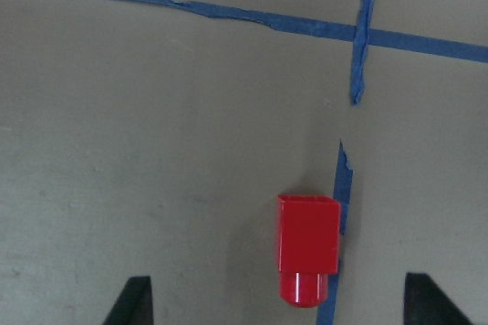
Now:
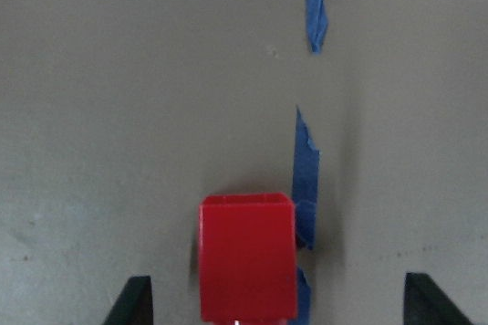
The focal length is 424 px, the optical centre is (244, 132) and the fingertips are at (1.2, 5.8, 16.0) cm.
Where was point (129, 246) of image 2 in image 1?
[223, 225]
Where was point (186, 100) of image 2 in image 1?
[267, 131]
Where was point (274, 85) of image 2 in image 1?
[326, 125]
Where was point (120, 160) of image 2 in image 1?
[221, 168]
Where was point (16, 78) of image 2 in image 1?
[155, 109]
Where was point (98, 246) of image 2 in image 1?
[203, 224]
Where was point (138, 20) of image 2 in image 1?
[239, 76]
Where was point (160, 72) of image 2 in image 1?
[251, 111]
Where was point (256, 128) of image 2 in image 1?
[312, 152]
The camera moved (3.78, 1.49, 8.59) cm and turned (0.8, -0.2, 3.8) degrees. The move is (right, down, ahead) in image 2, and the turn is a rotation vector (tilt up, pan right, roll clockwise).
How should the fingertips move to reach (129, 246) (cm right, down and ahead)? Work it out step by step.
Same point in image 1: (223, 225)
Lens distortion: small
Without the rotation = (223, 225) rotated by (-0.8, 0.2, -3.8) degrees = (231, 232)
Shift in x = 231 - 129 = 102 px
Pixels from centre = 231 - 244 = -13 px
Depth = (focal length * move right - pixels from centre * move ahead) / shift = (424 * 3.78 - (-13) * 8.59) / 102 = (1602.72 - (-111.67)) / 102 = 1714.39 / 102 = 16.8 cm
Right of the camera = (x - centre x) * depth / focal length = (129 - 244) * 16.8 / 424 = -4.6 cm
Down from the camera = (y - centre y) * depth / focal length = (246 - 132) * 16.8 / 424 = 4.5 cm
From the fingertips = (right, down, depth) - fingertips = (-4.6, 4.5, 16.8) - (1.2, 5.8, 16.0) = (-5.8, -1.3, 0.8) cm
Would the fingertips close on that exact spot? no
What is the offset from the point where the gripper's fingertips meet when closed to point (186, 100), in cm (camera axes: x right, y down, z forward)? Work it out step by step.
Same point in image 1: (267, 131)
Lens distortion: small
Without the rotation = (267, 131) rotated by (-0.8, 0.2, -3.8) degrees = (269, 135)
Shift in x = 269 - 186 = 83 px
Pixels from centre = 269 - 244 = 25 px
Depth = (focal length * move right - pixels from centre * move ahead) / shift = (424 * 3.78 - 25 * 8.59) / 83 = (1602.72 - 214.75) / 83 = 1387.97 / 83 = 16.7 cm
Right of the camera = (x - centre x) * depth / focal length = (186 - 244) * 16.7 / 424 = -2.3 cm
Down from the camera = (y - centre y) * depth / focal length = (100 - 132) * 16.7 / 424 = -1.3 cm
From the fingertips = (right, down, depth) - fingertips = (-2.3, -1.3, 16.7) - (1.2, 5.8, 16.0) = (-3.5, -7.1, 0.7) cm
Would the fingertips close on that exact spot? no
